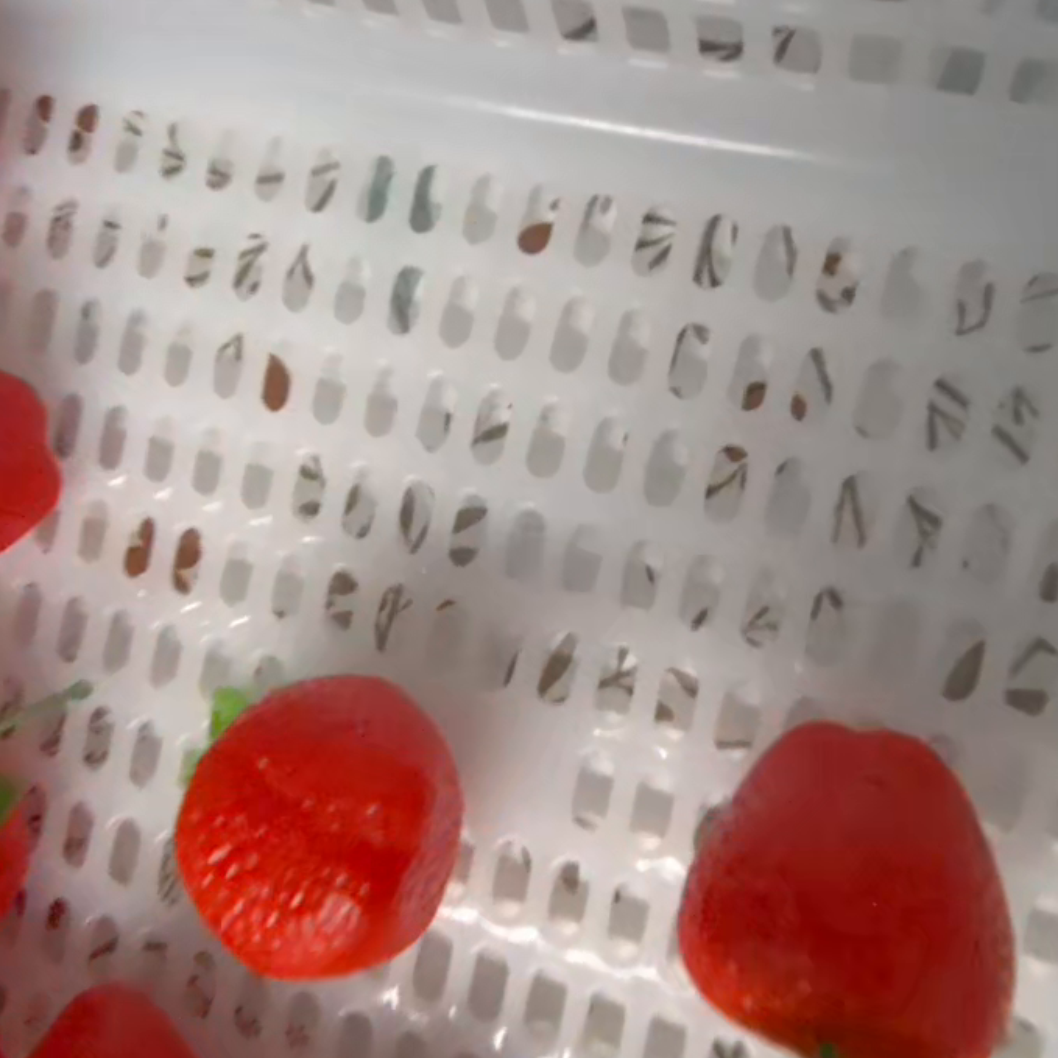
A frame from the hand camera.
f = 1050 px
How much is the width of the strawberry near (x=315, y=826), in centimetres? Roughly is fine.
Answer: 4 centimetres.
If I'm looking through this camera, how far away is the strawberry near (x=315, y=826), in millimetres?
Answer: 139 millimetres.
